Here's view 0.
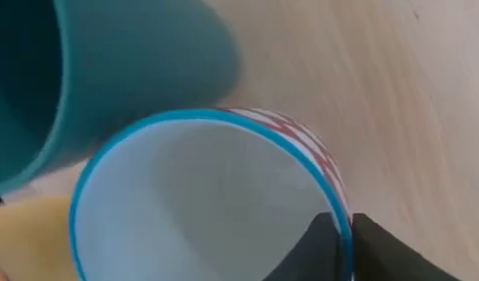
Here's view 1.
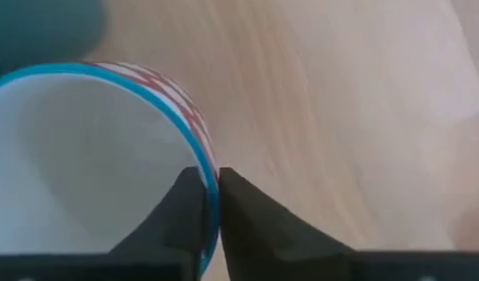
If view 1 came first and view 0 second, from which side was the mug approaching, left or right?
Left.
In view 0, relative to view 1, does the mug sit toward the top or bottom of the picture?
Bottom.
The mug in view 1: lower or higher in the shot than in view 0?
Higher.
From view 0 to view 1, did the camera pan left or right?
Right.
